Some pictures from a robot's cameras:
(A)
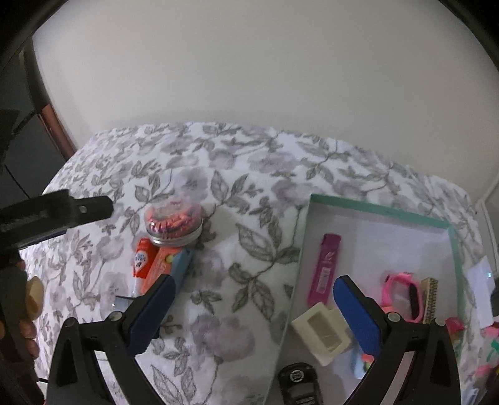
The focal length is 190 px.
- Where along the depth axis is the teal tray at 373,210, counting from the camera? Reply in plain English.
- 19.8 cm or so.
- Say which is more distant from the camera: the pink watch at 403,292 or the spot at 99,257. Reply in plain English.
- The spot at 99,257 is the more distant one.
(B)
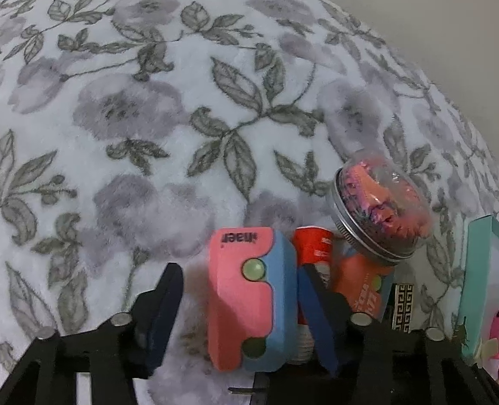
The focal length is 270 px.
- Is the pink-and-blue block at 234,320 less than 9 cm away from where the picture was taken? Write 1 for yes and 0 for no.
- 0
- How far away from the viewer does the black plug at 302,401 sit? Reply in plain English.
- The black plug at 302,401 sits about 9.8 cm away.
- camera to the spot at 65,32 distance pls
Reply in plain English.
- It's about 14.9 cm away.
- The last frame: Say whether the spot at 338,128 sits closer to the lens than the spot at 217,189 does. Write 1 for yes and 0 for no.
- 0
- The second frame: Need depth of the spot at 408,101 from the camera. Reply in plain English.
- Maybe 22.5 cm.
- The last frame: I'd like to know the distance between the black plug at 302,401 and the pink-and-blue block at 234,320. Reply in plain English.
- Somewhere around 5.5 cm.
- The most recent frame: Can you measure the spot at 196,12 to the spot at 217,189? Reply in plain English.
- Straight line: 16.9 cm.
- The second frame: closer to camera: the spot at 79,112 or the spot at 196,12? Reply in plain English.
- The spot at 79,112 is nearer the lens.
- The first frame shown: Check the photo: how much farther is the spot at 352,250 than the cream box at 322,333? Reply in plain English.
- I'd say 6.5 cm.
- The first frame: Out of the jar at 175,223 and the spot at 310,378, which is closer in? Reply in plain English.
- The spot at 310,378 is nearer the lens.
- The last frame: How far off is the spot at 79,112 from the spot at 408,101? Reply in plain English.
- Close to 29.2 cm.
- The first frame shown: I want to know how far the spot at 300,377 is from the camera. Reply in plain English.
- Maybe 11.5 cm.
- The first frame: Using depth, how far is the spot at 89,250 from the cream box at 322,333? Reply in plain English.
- Close to 34.1 cm.
